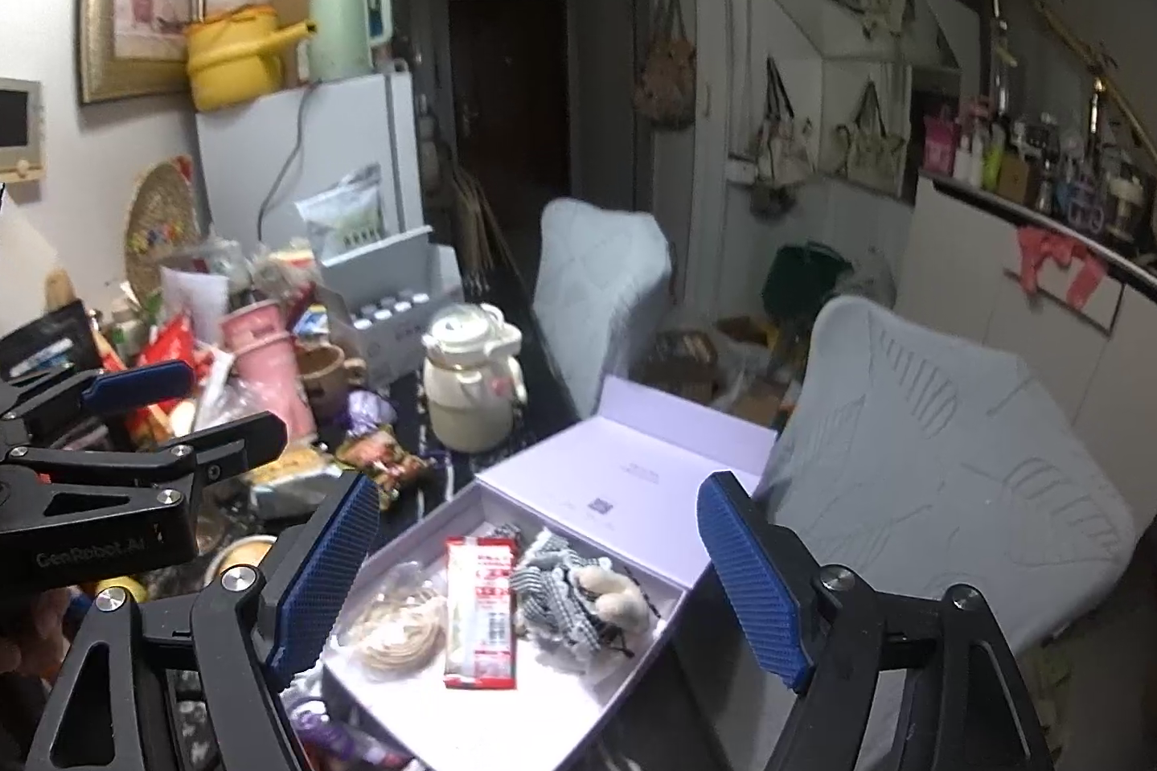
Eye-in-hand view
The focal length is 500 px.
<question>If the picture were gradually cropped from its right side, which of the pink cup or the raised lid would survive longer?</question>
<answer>the pink cup</answer>
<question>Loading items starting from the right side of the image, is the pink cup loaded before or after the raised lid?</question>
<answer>after</answer>
